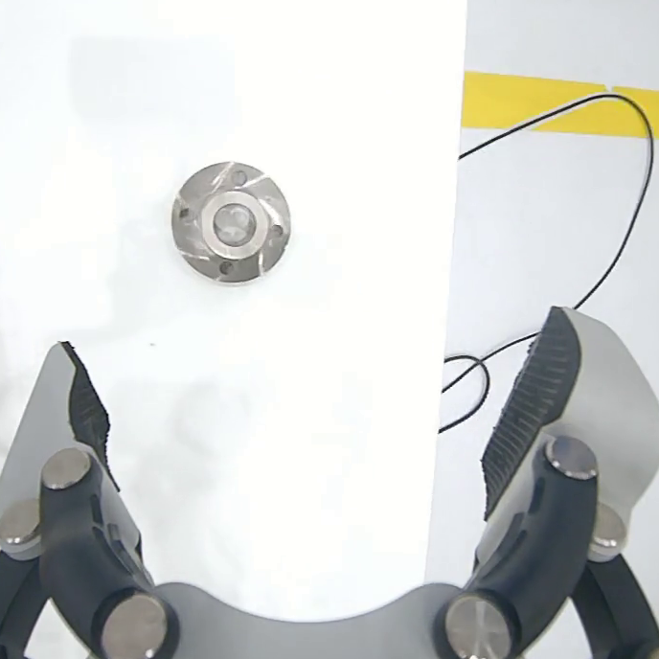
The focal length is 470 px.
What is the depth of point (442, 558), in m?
0.952
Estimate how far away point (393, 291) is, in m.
0.253
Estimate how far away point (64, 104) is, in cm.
19.6
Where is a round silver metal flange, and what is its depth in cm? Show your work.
Location: (229, 212)
Opposite edges: (187, 179), (273, 265)
Span in pixels = sqrt((273 - 187)^2 + (265 - 179)^2) = 122 px
True span: about 5.6 cm
Depth = focal length * true span / span in pixels = 470 * 5.6 / 122 = 21.6 cm
